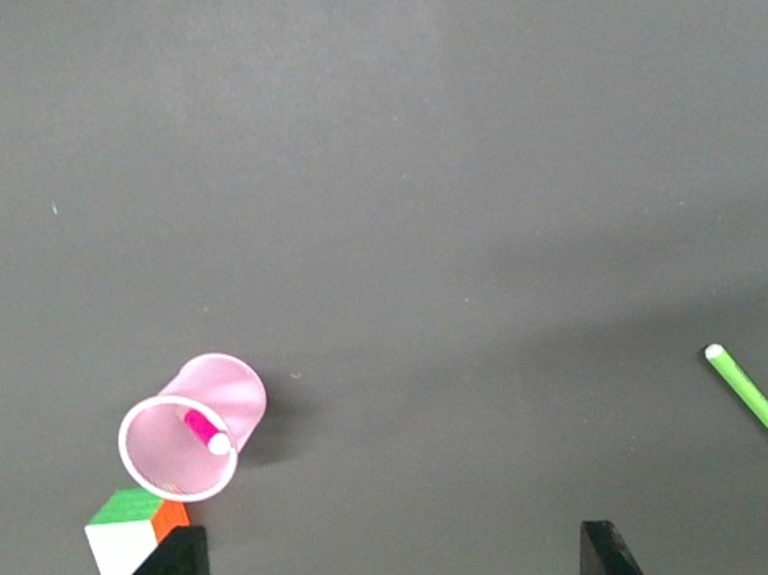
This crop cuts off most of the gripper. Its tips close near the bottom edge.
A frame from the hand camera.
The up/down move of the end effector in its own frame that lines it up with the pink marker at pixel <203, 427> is 0.051 meters down.
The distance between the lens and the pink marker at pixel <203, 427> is 0.507 meters.
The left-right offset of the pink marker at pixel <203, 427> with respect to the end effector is 0.176 meters left.
